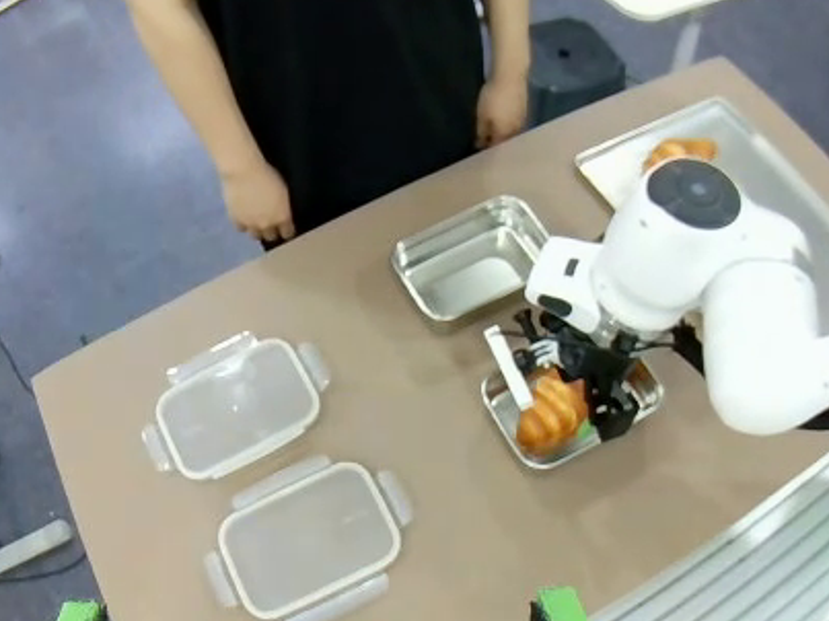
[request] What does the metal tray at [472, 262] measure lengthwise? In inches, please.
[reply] about 7.4 inches
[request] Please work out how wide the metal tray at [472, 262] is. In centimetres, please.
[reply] about 11.6 centimetres
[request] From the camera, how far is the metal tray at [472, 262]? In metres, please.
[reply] about 0.929 metres
